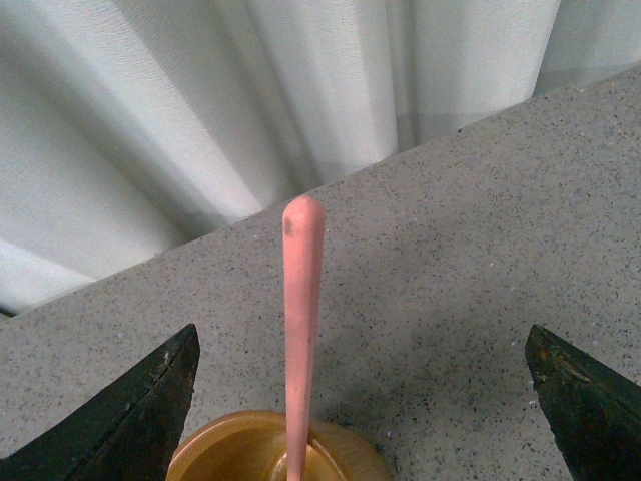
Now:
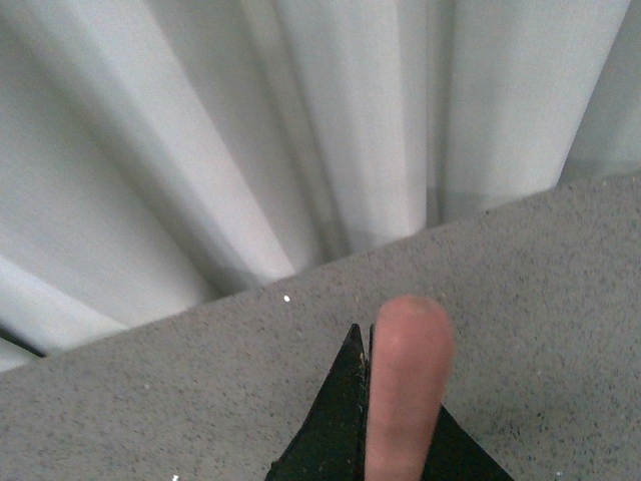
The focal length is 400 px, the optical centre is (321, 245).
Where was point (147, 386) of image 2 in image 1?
[120, 334]
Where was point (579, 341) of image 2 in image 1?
[553, 254]
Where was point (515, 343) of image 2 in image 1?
[488, 261]
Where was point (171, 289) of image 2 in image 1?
[134, 235]
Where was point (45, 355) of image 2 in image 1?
[15, 314]
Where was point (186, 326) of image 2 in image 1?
[155, 272]
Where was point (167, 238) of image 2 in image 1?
[122, 182]
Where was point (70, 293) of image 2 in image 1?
[22, 244]
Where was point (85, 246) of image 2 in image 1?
[27, 191]
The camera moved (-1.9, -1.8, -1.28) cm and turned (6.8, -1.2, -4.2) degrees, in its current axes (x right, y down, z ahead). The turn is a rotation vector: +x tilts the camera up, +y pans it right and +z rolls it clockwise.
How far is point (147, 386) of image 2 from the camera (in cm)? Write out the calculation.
In image 1: (120, 334)
Lens distortion: small
With the camera's turn undone = (120, 334) rotated by (-6.8, 1.2, 4.2) degrees = (116, 369)
Shift in x = 116 - 147 = -31 px
Pixels from centre = 116 - 321 = -205 px
Depth = (focal length * move right - pixels from centre * move ahead) / shift = (400 * (-1.9) - (-205) * (-1.28)) / (-31) = (-760 - 262.4) / (-31) = -1022.4 / (-31) = 33.0 cm
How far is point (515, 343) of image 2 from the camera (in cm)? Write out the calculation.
In image 1: (488, 261)
Lens distortion: small
With the camera's turn undone = (488, 261) rotated by (-6.8, 1.2, 4.2) degrees = (497, 322)
Shift in y = 322 - 343 = -21 px
Pixels from centre = 322 - 245 = 77 px
Depth = (focal length * move down - pixels from centre * move ahead) / shift = (400 * (-1.8) - 77 * (-1.28)) / (-21) = (-720 - (-98.56)) / (-21) = -621.44 / (-21) = 29.6 cm
